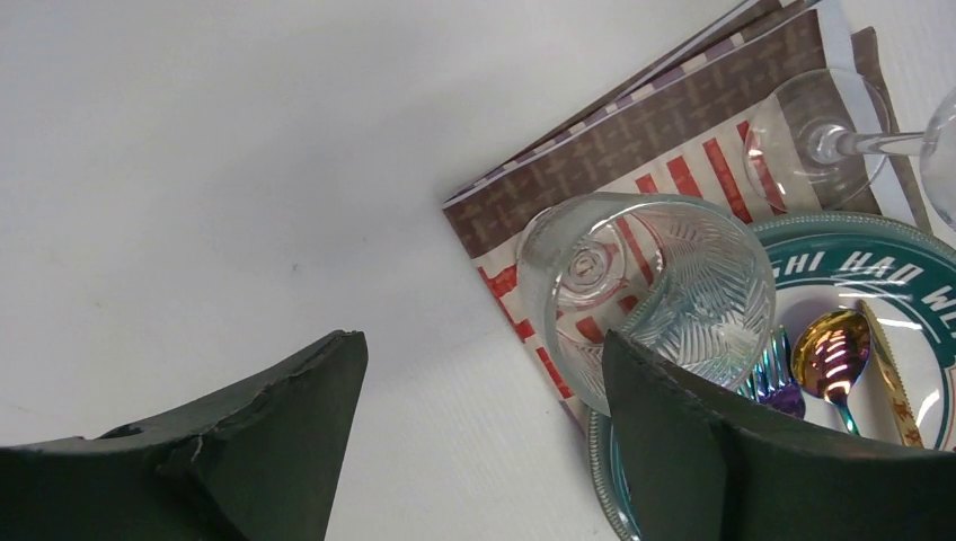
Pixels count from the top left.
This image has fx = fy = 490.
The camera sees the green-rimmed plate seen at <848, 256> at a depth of 224 millimeters.
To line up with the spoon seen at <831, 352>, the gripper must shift right.
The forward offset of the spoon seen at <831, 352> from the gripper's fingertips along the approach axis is 36 millimeters.
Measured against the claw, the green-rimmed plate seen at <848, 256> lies right.
